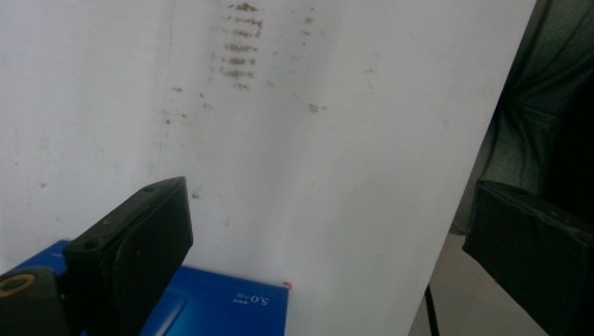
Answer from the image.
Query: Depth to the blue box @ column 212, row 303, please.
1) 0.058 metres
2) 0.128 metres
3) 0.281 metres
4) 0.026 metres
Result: 3)
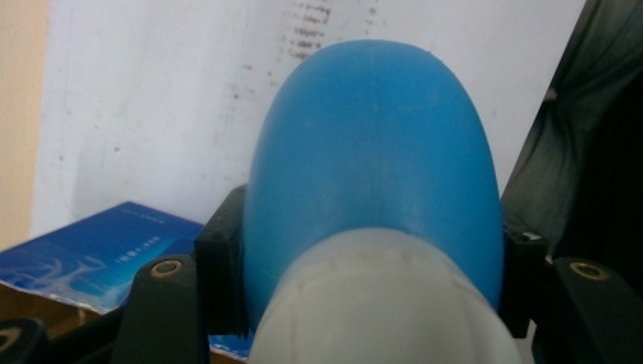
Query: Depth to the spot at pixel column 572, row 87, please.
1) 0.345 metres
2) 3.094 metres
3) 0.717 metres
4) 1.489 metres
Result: 1)
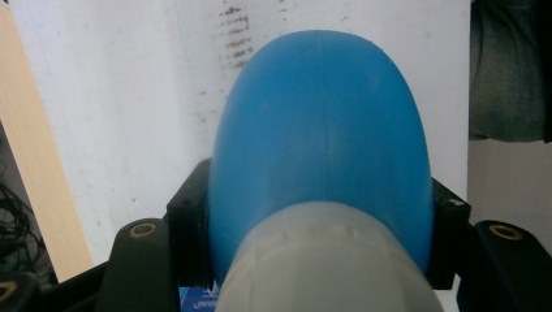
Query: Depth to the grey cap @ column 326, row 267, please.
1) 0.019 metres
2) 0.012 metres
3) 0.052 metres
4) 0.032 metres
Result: 3)
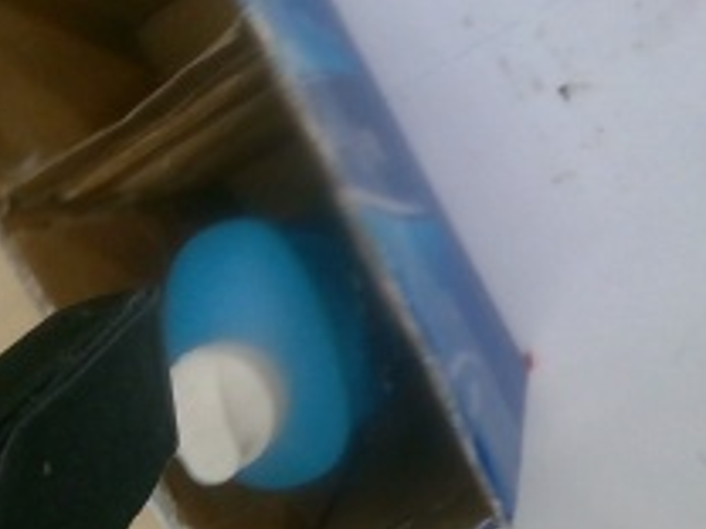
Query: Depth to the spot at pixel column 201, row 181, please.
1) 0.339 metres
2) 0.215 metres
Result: 1)
